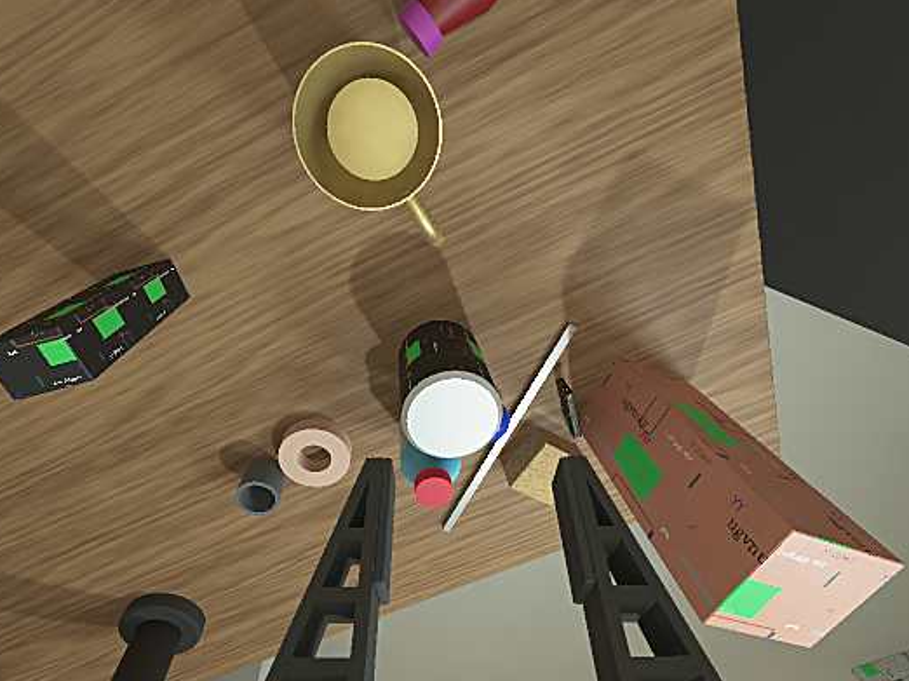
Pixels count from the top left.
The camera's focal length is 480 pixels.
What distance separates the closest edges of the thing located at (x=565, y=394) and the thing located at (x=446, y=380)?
around 0.08 m
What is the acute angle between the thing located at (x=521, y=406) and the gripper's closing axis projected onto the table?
around 64°
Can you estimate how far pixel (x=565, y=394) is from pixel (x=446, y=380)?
around 0.16 m
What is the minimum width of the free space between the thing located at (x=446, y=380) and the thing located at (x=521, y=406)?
around 0.06 m
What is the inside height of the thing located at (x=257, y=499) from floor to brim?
around 0.04 m
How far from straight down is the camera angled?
around 24°
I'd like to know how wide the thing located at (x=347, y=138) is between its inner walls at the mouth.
around 0.08 m
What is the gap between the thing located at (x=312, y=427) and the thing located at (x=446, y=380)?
around 0.08 m
